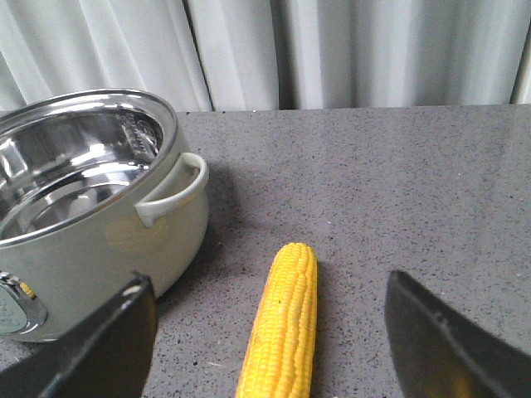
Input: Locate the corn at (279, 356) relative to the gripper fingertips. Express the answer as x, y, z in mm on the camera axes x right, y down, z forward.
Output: [6, 82, 162]
